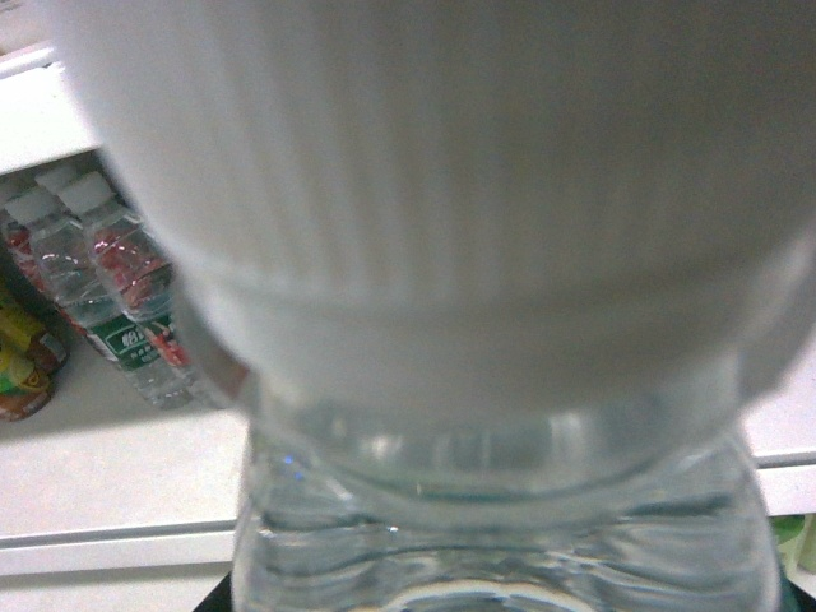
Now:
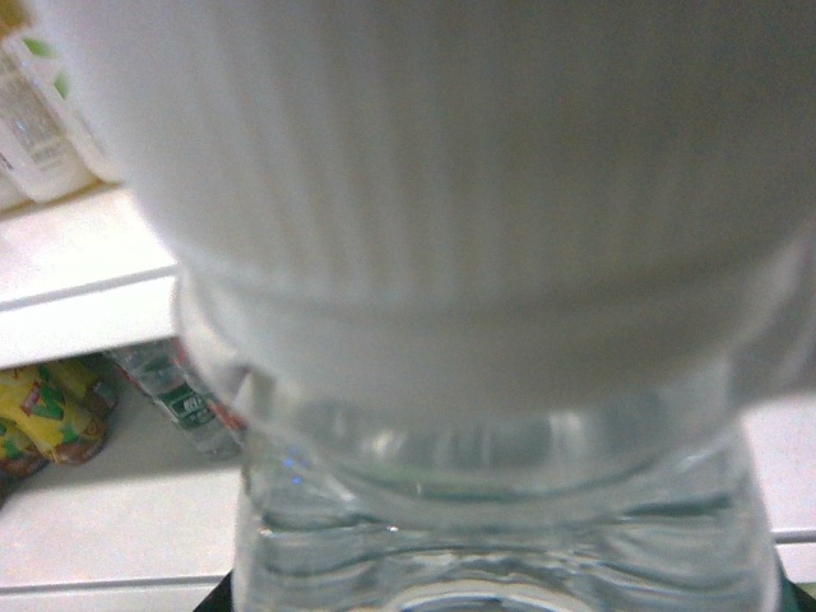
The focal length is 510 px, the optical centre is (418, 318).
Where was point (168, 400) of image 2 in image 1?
[104, 334]
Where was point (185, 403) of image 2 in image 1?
[123, 337]
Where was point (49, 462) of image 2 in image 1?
out of view
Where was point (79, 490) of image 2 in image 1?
[17, 445]
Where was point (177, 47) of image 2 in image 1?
out of view
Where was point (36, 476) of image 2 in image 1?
out of view
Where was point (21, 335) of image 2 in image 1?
out of view
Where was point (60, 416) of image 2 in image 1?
out of view
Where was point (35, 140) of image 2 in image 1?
out of view
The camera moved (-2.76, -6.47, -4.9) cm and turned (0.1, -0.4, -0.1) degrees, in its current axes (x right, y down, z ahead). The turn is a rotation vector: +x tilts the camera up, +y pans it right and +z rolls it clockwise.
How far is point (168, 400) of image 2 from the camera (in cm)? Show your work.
Same point in image 1: (104, 334)
Lens distortion: small
With the camera's turn undone = (104, 334) rotated by (-0.1, 0.4, 0.1) degrees = (109, 334)
Disparity in y = 334 - 400 = -66 px
Pixels from centre = 334 - 318 = 16 px
Depth = (focal length × move down - pixels from centre × move ahead) / disparity = (510 × (-6.47) - 16 × (-4.9)) / (-66) = (-3299.7 - (-78.4)) / (-66) = -3221.3 / (-66) = 48.8 cm
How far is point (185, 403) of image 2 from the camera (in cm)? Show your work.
Same point in image 1: (123, 337)
Lens distortion: small
With the camera's turn undone = (123, 337) rotated by (-0.1, 0.4, 0.1) degrees = (128, 337)
Disparity in y = 337 - 403 = -66 px
Pixels from centre = 337 - 318 = 19 px
Depth = (focal length × move down - pixels from centre × move ahead) / disparity = (510 × (-6.47) - 19 × (-4.9)) / (-66) = (-3299.7 - (-93.1)) / (-66) = -3206.6 / (-66) = 48.6 cm
